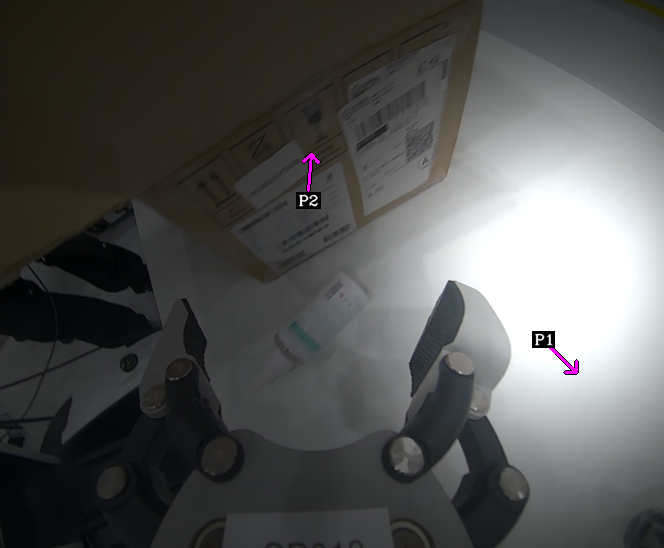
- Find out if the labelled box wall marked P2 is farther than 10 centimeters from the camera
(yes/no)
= Yes
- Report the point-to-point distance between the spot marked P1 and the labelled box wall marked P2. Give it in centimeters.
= 25.7
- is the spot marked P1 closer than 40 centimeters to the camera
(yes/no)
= Yes
